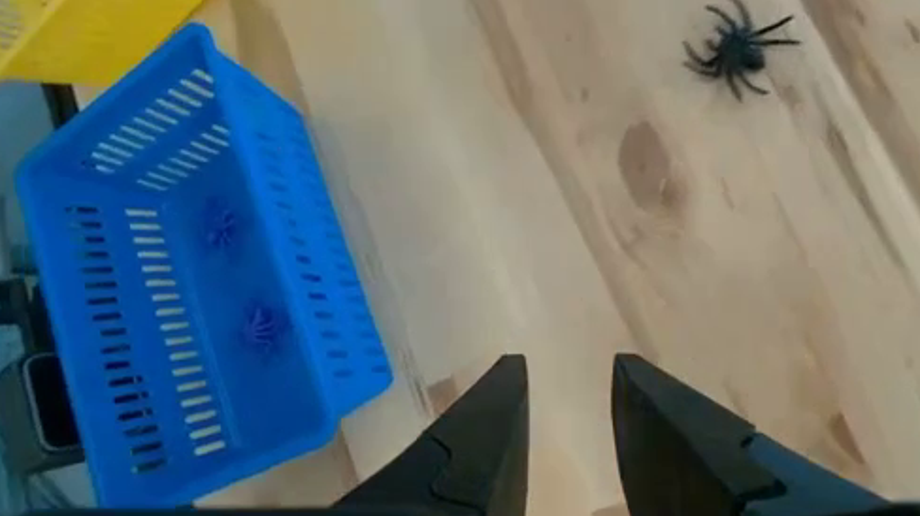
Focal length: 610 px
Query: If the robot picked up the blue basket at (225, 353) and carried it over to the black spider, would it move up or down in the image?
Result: up
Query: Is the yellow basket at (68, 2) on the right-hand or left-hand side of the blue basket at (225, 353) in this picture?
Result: left
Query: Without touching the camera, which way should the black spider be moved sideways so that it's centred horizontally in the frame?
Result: left
